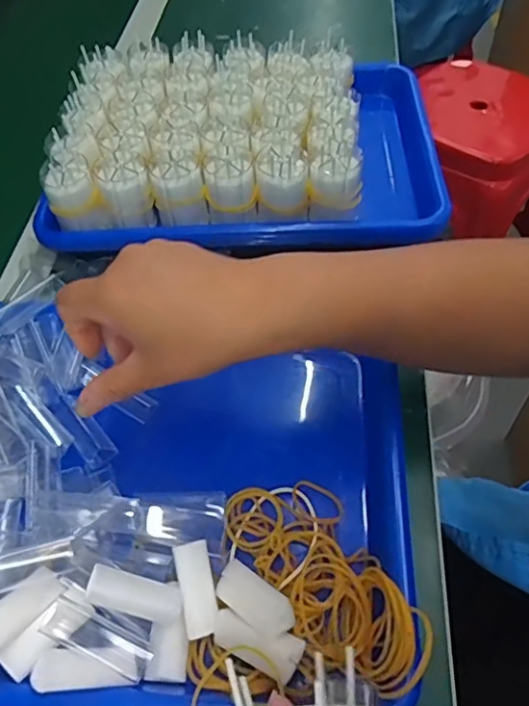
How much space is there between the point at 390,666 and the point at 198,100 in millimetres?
436

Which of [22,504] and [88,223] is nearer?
[22,504]

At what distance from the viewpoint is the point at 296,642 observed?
0.28 metres

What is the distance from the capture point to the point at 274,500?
34.6 centimetres

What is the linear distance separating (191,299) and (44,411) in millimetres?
157

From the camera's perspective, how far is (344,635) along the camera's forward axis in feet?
0.99

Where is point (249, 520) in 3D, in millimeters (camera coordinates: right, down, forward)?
(-9, 98, 340)

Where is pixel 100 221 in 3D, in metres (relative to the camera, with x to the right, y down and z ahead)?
(-0.131, -0.106, 0.464)

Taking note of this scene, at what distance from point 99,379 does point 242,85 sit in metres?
0.31

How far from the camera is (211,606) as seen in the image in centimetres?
30.1

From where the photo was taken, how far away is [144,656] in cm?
29.0

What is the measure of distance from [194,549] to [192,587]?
1.9 cm

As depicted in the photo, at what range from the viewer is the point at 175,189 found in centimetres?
43.4

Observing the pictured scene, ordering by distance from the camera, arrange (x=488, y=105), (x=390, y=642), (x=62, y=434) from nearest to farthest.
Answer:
(x=390, y=642)
(x=62, y=434)
(x=488, y=105)

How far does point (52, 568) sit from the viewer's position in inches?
11.95

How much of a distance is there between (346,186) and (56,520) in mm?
299

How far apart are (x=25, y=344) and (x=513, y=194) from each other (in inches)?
35.54

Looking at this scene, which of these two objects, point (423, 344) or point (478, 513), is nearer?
point (423, 344)

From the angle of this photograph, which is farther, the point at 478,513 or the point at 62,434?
the point at 478,513

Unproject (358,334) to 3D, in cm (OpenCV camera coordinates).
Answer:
(4.9, -1.0, 30.5)

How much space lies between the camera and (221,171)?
0.43 meters

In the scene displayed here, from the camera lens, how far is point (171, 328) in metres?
0.29

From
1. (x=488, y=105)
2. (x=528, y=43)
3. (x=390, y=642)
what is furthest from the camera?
(x=528, y=43)
